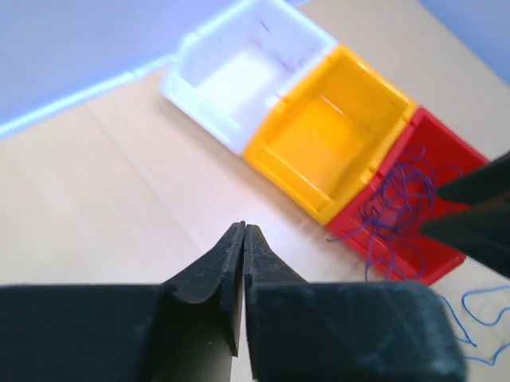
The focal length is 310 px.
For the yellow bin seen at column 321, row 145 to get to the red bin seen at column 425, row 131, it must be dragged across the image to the right.
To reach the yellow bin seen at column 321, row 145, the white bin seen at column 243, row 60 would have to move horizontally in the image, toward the right.
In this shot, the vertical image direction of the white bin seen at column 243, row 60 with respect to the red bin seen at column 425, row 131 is up.
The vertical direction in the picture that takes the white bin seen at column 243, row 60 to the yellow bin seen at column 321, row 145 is down.
